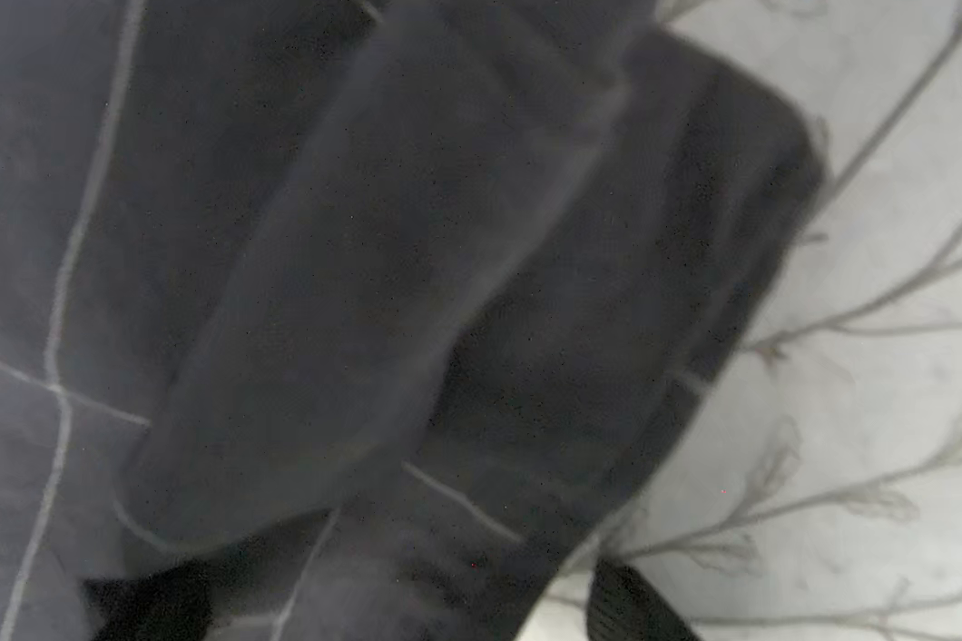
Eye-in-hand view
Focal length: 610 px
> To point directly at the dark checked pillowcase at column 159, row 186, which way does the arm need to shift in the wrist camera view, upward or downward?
up
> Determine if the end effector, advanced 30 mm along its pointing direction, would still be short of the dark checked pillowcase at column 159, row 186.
no
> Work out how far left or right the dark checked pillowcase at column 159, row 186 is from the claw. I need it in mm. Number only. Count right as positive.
-34
